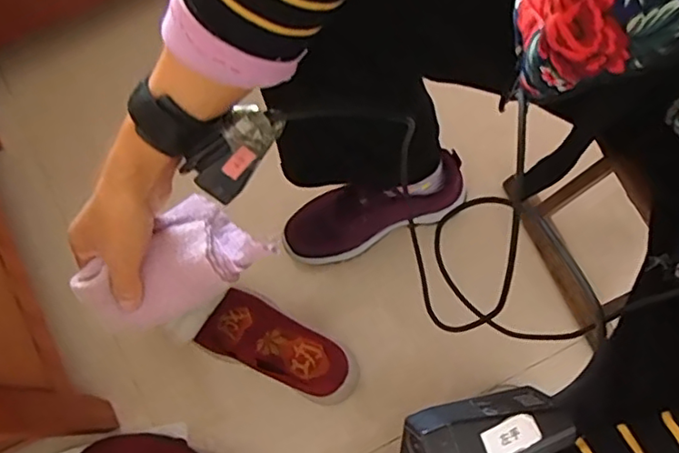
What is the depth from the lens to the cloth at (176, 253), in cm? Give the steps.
Edges: (99, 316), (236, 225)
Actual size across the view ~ 13.1 cm
Apparent size = sqrt((236 - 99)**2 + (316 - 225)**2) = 164 px
Focal length ~ 600 px
Distance = focal length * actual size / apparent size = 600 * 13.1 / 164 = 47.9 cm
